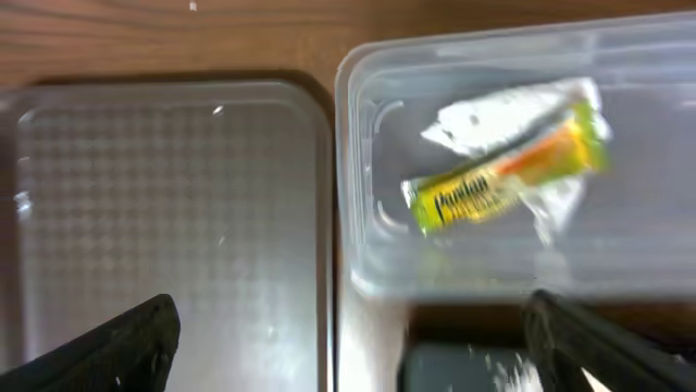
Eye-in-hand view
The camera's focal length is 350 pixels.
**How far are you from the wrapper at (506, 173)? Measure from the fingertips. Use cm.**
20.2

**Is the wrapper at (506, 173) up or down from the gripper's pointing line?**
down

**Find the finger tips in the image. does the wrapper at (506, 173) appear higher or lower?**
higher

